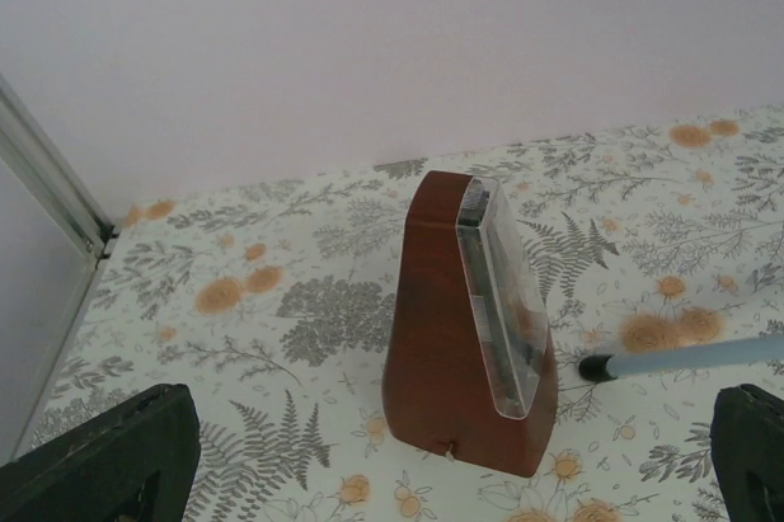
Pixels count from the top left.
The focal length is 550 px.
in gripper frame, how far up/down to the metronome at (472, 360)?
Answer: down: 12.3 cm
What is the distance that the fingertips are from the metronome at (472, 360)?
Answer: 20.5 cm
